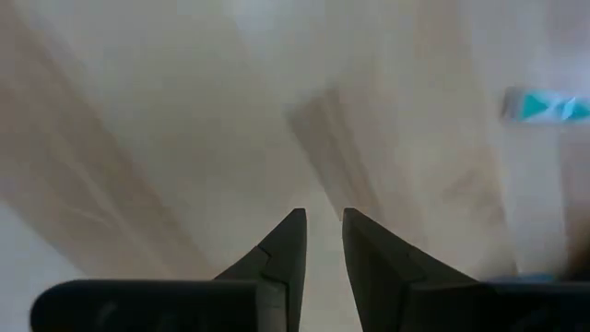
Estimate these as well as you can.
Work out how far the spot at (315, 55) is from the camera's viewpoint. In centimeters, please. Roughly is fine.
11
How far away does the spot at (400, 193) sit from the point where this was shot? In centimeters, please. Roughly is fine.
15
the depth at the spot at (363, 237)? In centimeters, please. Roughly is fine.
8
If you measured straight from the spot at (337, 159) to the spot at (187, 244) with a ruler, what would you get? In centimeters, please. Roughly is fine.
7
